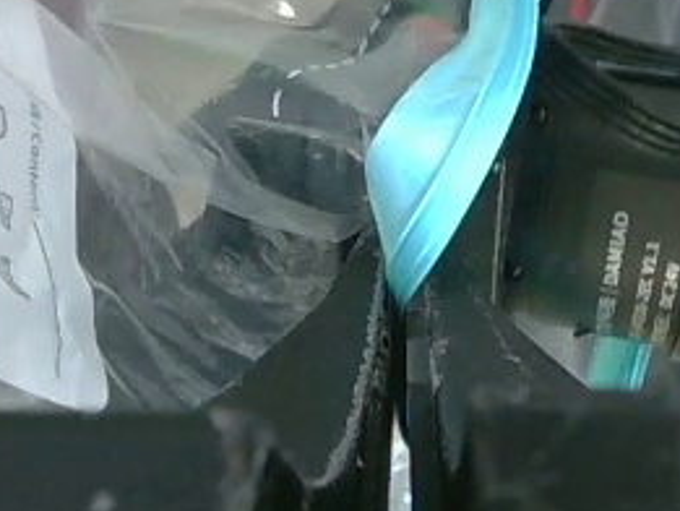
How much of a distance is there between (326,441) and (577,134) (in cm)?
11.2

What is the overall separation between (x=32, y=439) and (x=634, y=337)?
15.6cm

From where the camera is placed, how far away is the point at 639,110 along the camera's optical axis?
0.168 meters

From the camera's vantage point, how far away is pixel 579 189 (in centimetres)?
17.3

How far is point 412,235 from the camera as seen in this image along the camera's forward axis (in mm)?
129

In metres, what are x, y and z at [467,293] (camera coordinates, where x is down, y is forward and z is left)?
(0.004, 0.114, -0.014)

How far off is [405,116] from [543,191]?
0.154 feet

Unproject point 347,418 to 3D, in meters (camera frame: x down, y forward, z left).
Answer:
(0.012, 0.081, -0.001)

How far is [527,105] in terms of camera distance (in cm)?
17.6

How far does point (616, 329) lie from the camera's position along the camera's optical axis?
0.587 feet

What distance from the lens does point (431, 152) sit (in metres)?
0.134

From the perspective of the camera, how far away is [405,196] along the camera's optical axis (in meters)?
0.132

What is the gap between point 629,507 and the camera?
3.2 centimetres

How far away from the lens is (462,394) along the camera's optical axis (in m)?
0.086

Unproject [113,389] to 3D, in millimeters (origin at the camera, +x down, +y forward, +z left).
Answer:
(27, 223, 46)
